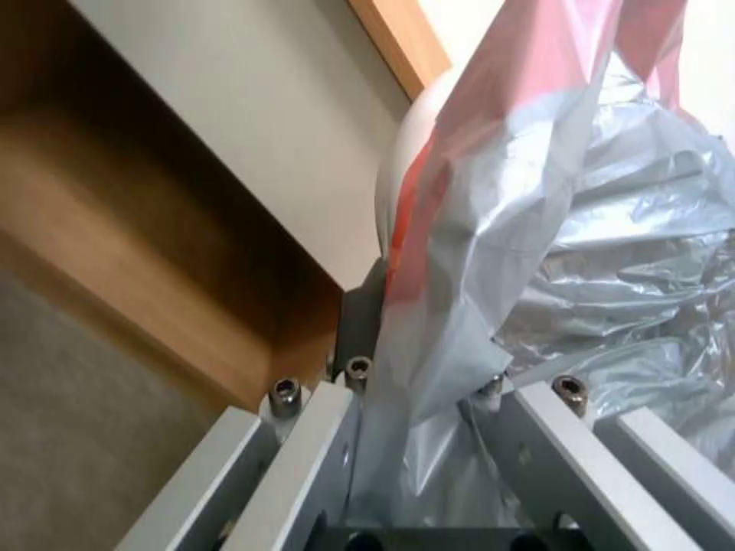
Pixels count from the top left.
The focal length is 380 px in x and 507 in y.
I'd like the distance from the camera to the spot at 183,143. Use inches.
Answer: Around 22.9in.
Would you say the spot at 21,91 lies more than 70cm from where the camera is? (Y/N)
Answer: N.
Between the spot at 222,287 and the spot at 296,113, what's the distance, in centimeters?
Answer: Around 31.4cm.
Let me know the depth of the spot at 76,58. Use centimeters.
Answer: Around 46.7cm.
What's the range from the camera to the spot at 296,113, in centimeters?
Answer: Around 28.1cm.
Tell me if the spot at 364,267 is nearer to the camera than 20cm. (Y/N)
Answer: N.
